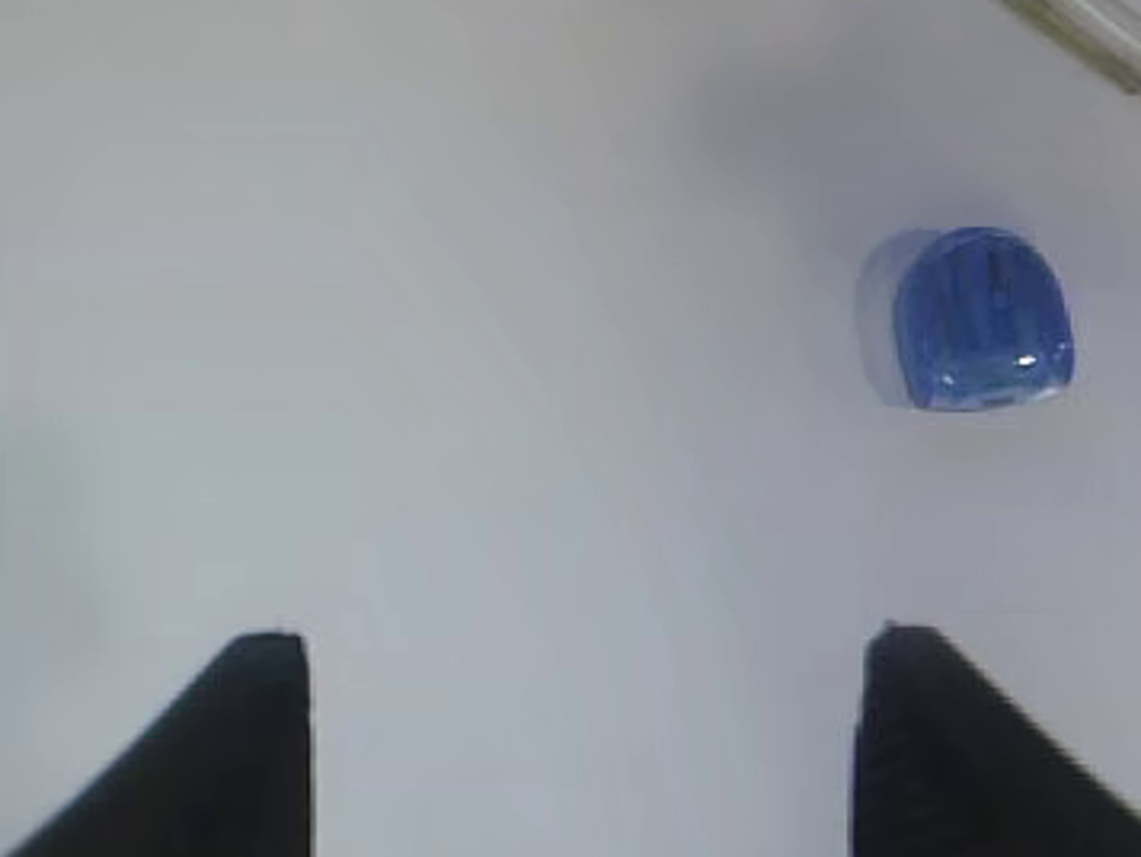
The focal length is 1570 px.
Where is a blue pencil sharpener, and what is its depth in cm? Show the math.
Pixel: (982, 324)
Endpoints: (963, 233), (998, 408)
Apparent size = sqrt((998 - 963)^2 + (408 - 233)^2) = 178 px
Real size: about 4.0 cm
Depth = focal length * real size / apparent size = 1570 * 4.0 / 178 = 35.3 cm
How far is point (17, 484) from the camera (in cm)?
37.4
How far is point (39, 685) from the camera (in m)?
0.36
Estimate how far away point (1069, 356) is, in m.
0.35
